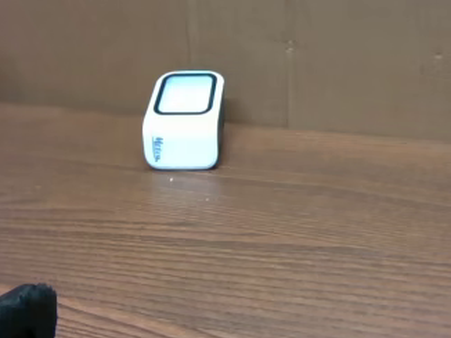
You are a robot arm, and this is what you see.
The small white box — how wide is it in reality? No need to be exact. 9 cm
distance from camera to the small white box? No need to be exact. 53 cm
